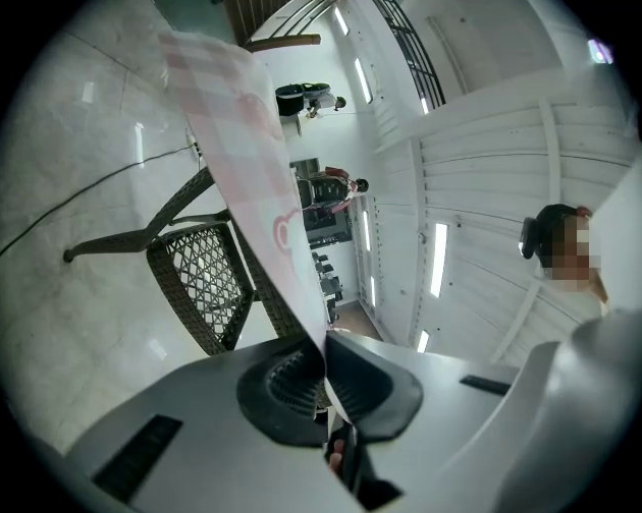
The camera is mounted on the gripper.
From the viewpoint of this photo, the spot at (447, 314) is 2.38 metres away.
From the viewpoint of this photo, the spot at (402, 208) is 3.25 metres away.
From the viewpoint of this photo, the spot at (463, 270) is 1.95 metres away.
From the viewpoint of this photo, the spot at (380, 133) is 2.82 metres away.
From the viewpoint of this photo, the spot at (448, 249) is 2.18 metres away.
From the viewpoint of this photo, the spot at (427, 139) is 1.89 metres away.
The spot at (447, 314) and the spot at (463, 270) sit about 1.01 metres from each other.
